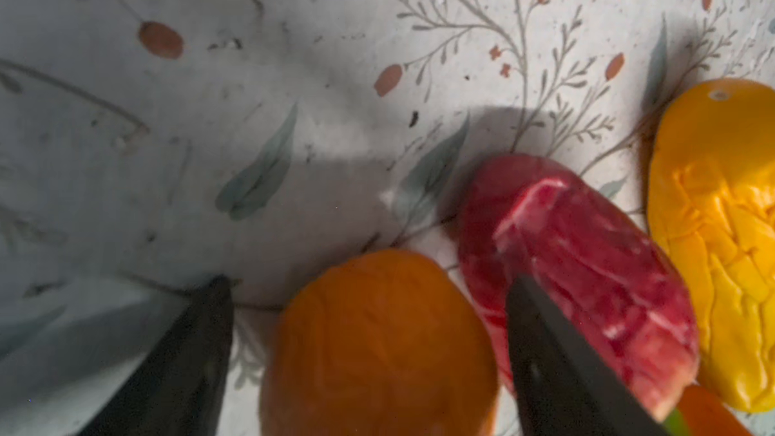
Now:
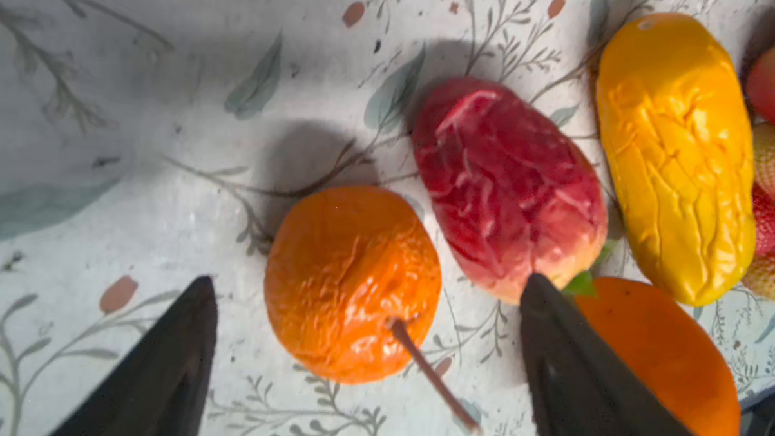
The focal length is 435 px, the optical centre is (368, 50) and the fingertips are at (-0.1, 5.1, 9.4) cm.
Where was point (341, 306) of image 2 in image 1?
out of view
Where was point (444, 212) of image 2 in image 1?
[502, 339]
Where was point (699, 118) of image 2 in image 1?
out of view
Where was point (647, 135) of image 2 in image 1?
[718, 226]
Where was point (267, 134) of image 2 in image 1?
[269, 236]
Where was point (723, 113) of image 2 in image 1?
out of view
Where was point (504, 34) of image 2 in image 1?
[557, 100]
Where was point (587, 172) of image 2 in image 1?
[678, 283]
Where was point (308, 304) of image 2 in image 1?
out of view
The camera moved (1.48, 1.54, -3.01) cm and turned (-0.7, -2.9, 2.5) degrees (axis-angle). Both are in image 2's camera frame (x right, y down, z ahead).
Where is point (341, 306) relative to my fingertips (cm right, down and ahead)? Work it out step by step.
Same point in image 1: out of view, so can't triangulate
Estimated depth ≈ 11.0 cm
Right of the camera ≈ -0.7 cm
Down from the camera ≈ 6.0 cm
From the fingertips = (right, down, depth) - fingertips = (-0.7, 6.0, 11.0) - (-0.1, 5.1, 9.4) = (-0.6, 0.9, 1.6) cm
Between the fingers? maybe
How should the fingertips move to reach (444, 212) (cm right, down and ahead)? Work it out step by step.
Same point in image 1: (502, 339)
Lens distortion: small
Without the rotation = (502, 339) rotated by (0.7, 2.9, -2.5) degrees = (538, 330)
Parallax in y = 330 - 212 = 118 px
Pixels from centre = 330 - 50 = 280 px
Depth = (focal length * move down - pixels from centre * move ahead) / parallax = (435 * 1.54 - 280 * (-3.01)) / 118 = (669.9 - (-842.8)) / 118 = 1512.7 / 118 = 12.8 cm
Right of the camera ≈ 2.3 cm
Down from the camera ≈ 4.5 cm
From the fingertips = (right, down, depth) - fingertips = (2.3, 4.5, 12.8) - (-0.1, 5.1, 9.4) = (2.4, -0.6, 3.4) cm
Between the fingers? no
